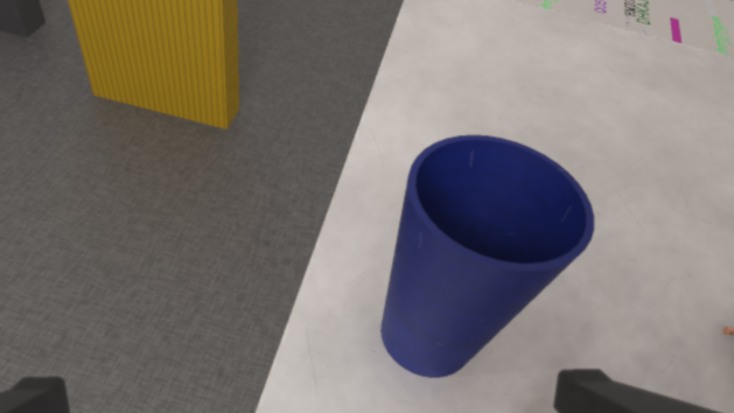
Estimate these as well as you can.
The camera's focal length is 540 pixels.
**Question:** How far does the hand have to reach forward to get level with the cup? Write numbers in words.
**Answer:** fourteen centimetres

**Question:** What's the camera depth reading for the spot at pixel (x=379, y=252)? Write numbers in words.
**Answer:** thirty-one centimetres

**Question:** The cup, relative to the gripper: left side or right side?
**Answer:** right

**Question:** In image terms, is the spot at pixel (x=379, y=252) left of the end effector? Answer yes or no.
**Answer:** no

